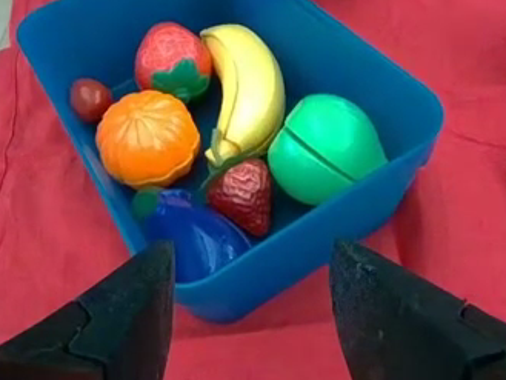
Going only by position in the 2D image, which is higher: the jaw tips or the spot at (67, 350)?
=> The jaw tips.
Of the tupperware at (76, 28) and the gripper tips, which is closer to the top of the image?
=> The tupperware at (76, 28).
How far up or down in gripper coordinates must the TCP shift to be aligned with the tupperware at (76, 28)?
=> Up: 4.0 cm.
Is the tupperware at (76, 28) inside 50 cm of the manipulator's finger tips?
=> Yes.
